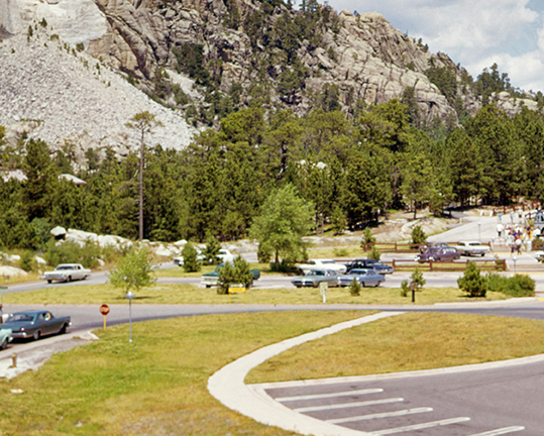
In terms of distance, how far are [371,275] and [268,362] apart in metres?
32.6

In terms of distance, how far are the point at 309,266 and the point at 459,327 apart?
31.4m

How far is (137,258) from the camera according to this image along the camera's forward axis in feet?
230

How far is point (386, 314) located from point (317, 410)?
23270 mm

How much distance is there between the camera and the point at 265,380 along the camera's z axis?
39.5 m

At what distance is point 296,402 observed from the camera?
35.6 m

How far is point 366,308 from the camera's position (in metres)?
60.5

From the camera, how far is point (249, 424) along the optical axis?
106ft

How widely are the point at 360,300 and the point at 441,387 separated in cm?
2806

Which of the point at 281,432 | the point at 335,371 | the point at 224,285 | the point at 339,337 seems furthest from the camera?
the point at 224,285

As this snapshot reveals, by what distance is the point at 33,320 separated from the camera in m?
52.7

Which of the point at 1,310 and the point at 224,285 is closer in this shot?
the point at 1,310

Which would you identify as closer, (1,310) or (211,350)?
(211,350)

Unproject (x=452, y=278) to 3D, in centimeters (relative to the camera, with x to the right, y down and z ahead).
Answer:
(1652, 557, 7858)

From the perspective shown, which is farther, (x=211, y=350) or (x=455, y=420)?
(x=211, y=350)

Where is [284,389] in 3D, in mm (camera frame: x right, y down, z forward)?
(622, 7294, 38007)

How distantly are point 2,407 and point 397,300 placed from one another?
33.1 meters

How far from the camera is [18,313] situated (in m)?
54.5

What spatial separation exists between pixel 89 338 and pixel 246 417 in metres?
20.9

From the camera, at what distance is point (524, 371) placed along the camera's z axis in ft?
127

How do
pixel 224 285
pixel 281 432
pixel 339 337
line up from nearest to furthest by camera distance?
pixel 281 432, pixel 339 337, pixel 224 285

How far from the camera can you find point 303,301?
6612cm

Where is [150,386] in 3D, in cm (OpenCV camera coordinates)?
(-514, 736, 4012)
